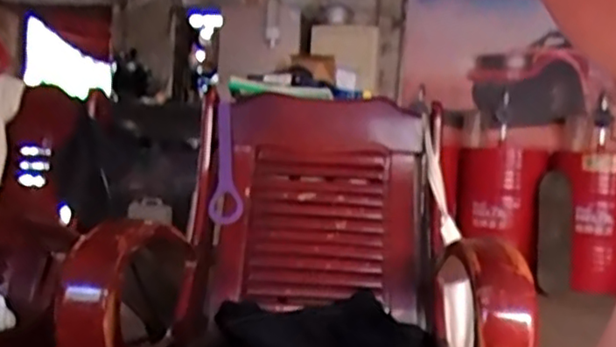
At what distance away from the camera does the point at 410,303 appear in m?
1.492

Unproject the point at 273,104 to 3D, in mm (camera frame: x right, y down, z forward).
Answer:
(-93, -184, 1750)

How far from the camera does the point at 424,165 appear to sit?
1.587 meters

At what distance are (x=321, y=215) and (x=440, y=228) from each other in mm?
285

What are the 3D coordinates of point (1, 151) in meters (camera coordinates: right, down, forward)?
(-0.785, -0.057, 1.670)

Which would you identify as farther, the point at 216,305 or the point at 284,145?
the point at 284,145

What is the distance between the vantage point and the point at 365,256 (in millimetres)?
1524

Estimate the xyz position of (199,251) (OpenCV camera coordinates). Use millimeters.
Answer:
(-245, 176, 1482)

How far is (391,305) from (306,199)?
1.071 feet

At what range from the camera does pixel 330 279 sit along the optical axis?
4.886 feet

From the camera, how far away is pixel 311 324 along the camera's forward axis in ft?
5.121

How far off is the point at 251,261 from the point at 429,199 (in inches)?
17.87

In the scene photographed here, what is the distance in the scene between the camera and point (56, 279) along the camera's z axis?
1449mm

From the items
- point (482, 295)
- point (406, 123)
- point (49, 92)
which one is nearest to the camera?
point (482, 295)

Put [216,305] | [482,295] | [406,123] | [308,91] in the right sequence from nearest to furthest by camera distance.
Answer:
[482,295]
[216,305]
[406,123]
[308,91]

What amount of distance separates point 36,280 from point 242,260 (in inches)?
18.98

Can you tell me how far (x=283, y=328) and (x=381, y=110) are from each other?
598 mm

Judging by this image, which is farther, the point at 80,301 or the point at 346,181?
the point at 346,181

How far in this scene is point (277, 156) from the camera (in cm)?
166.2

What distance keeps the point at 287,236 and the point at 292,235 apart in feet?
0.042

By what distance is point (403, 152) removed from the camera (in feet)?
5.276

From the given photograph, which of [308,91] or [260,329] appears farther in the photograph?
[308,91]

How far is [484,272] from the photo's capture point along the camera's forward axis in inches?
38.04
